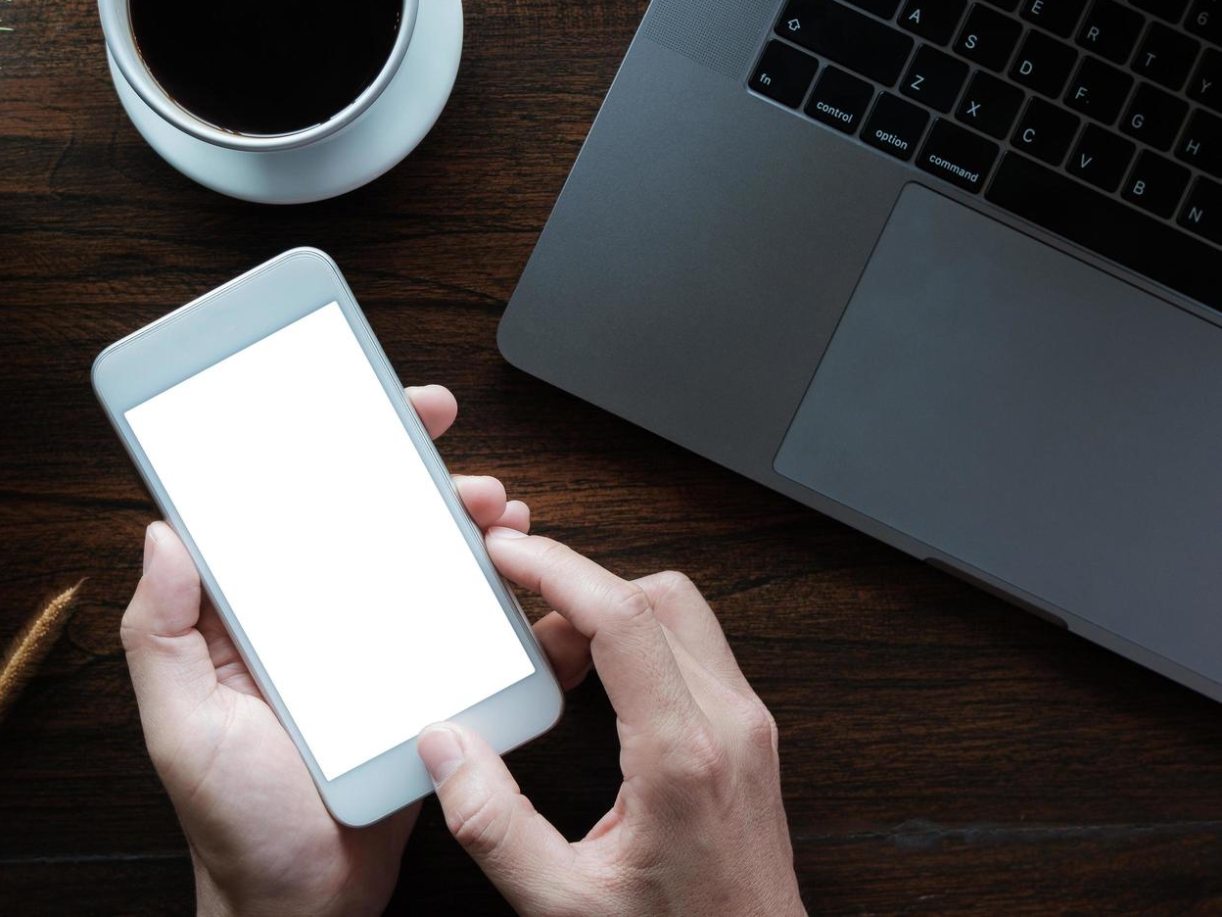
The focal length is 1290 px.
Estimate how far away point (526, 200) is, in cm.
39.3
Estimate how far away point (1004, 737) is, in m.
0.41
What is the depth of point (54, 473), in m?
0.39
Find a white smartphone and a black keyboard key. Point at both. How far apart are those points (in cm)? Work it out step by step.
White smartphone: pixel (325, 530), depth ≈ 36.4 cm
Black keyboard key: pixel (844, 35), depth ≈ 35.8 cm
Gap across the image ≈ 19.9 cm
Depth gap = 36.4 - 35.8 = 0.6 cm
Distance = √(gap across the image² + depth gap²) = √(19.9² + 0.6²) = 19.9 cm
